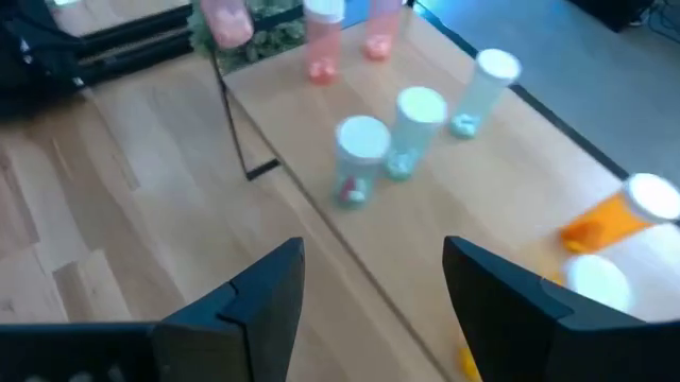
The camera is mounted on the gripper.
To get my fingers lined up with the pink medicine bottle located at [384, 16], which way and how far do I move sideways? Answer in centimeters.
1.8 cm to the right

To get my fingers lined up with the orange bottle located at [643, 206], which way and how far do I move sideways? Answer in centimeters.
13.5 cm to the right

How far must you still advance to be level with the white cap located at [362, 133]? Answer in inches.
3.0 in

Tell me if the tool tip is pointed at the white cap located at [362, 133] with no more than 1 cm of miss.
Nope

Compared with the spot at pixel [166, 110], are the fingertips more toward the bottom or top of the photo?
Bottom

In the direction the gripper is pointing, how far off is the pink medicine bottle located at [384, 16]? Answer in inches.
7.7 in

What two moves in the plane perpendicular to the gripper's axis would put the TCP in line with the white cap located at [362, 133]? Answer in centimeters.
0.2 cm to the left; 2.2 cm up

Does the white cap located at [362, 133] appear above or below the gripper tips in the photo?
Above

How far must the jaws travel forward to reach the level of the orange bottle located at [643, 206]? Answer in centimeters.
5.8 cm

